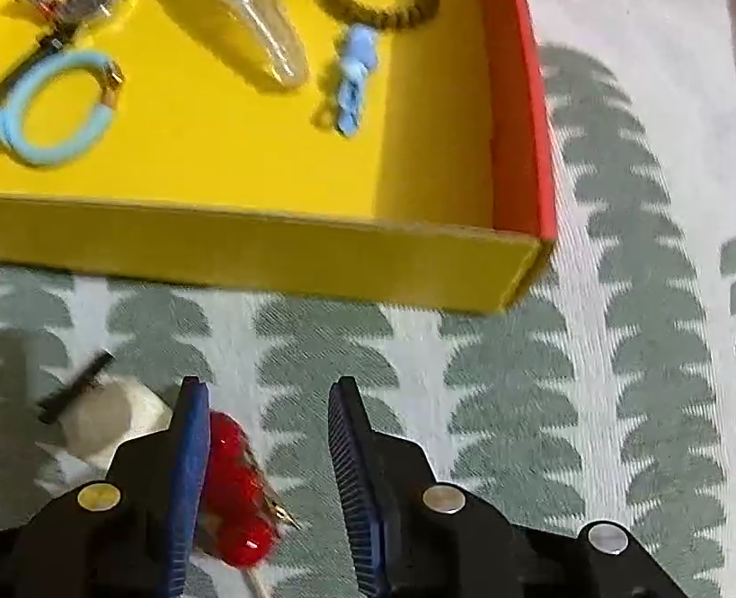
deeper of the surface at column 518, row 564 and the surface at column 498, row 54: the surface at column 498, row 54
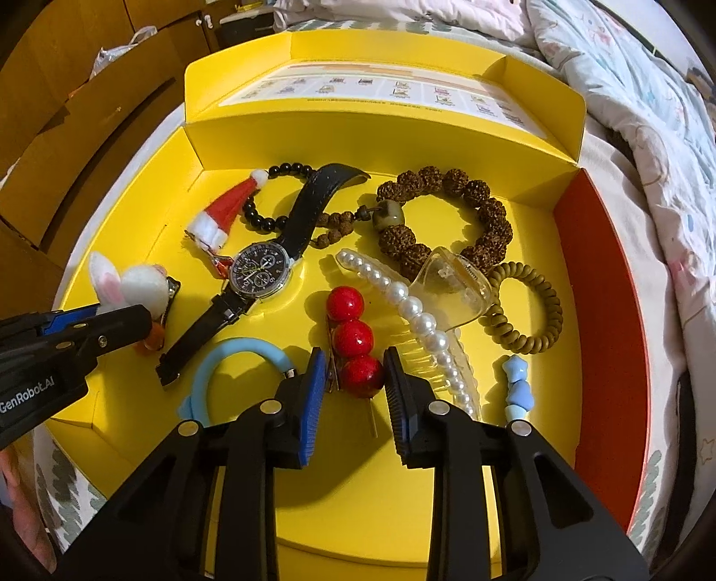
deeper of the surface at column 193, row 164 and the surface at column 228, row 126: the surface at column 193, row 164
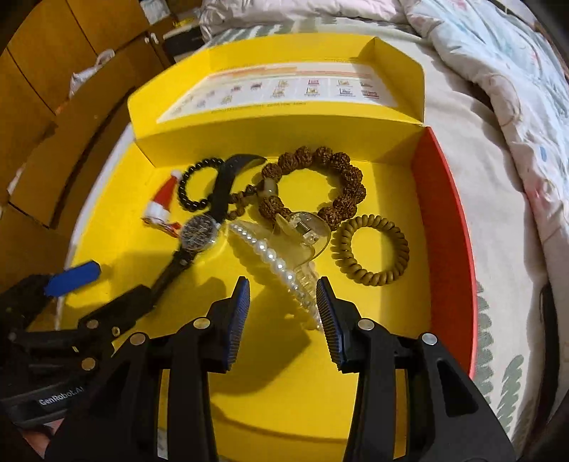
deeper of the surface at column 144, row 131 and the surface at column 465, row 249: the surface at column 144, row 131
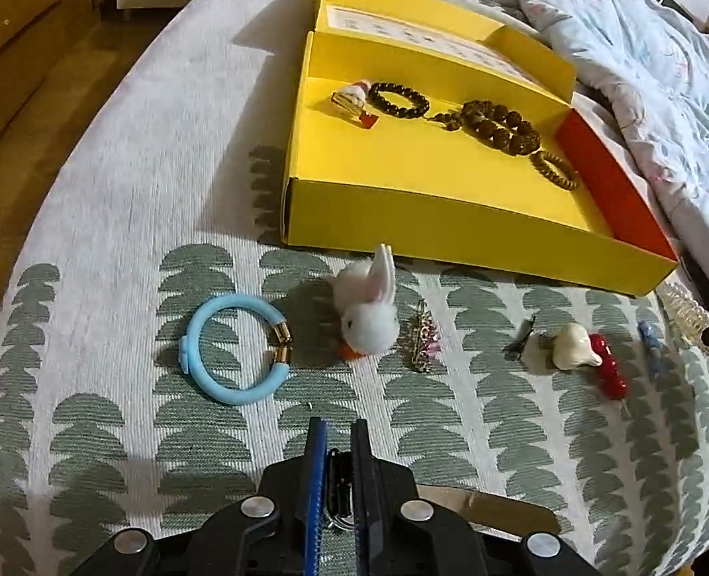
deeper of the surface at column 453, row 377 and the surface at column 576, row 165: the surface at column 576, row 165
